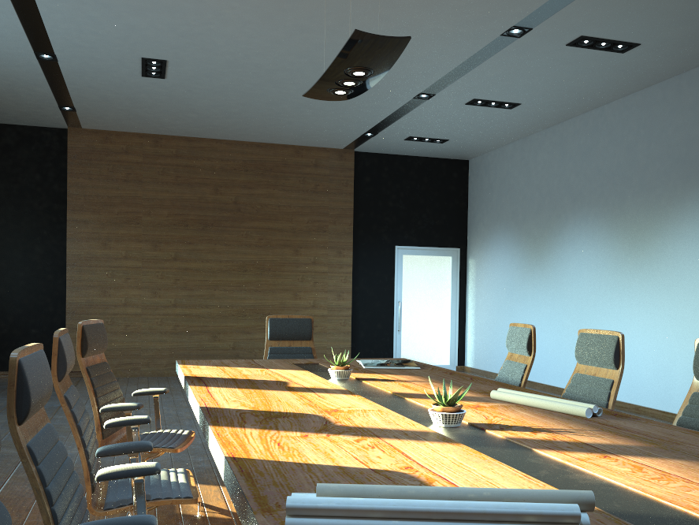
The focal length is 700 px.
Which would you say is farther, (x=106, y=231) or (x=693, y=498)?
(x=106, y=231)

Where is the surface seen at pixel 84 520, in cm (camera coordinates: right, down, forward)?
(-85, 83, 219)

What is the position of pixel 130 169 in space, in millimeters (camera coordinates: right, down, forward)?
(-3317, -1395, 10676)

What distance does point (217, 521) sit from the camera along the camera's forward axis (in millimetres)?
3855

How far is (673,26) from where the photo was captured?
6.32 metres

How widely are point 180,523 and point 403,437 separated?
6.55 ft

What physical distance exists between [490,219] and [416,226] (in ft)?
4.20

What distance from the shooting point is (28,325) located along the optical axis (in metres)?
10.3

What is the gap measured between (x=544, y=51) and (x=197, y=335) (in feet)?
21.6

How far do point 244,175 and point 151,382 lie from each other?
3543mm

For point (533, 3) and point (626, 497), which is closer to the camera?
point (626, 497)

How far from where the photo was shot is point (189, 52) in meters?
7.19

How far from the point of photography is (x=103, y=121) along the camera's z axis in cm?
1005

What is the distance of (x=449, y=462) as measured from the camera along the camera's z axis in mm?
2040

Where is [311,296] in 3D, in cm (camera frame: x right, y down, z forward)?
(-62, 55, 1139)

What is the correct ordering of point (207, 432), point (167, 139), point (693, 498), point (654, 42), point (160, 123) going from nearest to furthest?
point (693, 498) → point (207, 432) → point (654, 42) → point (160, 123) → point (167, 139)

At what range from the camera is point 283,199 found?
11.3m

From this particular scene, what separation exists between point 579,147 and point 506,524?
858cm

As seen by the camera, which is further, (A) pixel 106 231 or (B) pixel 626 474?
(A) pixel 106 231

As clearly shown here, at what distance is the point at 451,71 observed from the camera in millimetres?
7649

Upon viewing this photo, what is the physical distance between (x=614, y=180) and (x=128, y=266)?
696 centimetres

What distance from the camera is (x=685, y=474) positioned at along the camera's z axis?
1.94m

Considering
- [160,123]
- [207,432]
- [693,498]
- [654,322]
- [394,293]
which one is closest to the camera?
[693,498]
